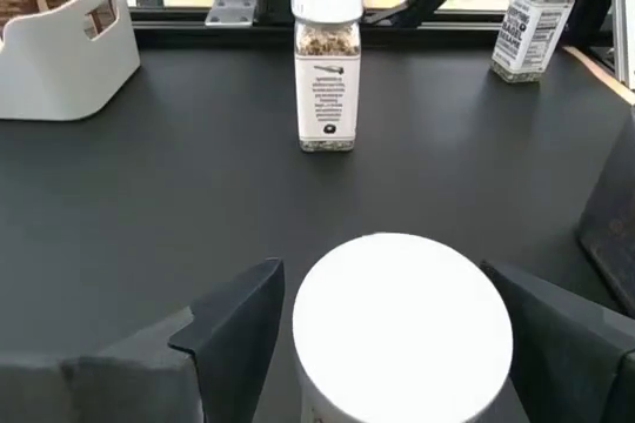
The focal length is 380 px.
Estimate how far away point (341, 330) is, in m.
0.077
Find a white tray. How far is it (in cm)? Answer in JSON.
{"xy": [55, 59], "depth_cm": 27.3}
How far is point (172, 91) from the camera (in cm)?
34.5
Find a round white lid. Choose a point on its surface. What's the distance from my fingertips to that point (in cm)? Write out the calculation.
Where the fingertips would meet: pixel (381, 282), depth: about 11.0 cm
Round white lid: pixel (401, 326), depth: about 7.8 cm
Forward = object depth - fingertip depth = 7.8 - 11.0 = -3.2 cm
Right of the fingertips: about 0.1 cm
Down from the fingertips: about 0.3 cm
Total distance = sqrt(forward^2 + right^2 + down^2) = sqrt((-3.2)^2 + 0.1^2 + 0.3^2) = 3.2 cm
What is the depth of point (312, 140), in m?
0.282
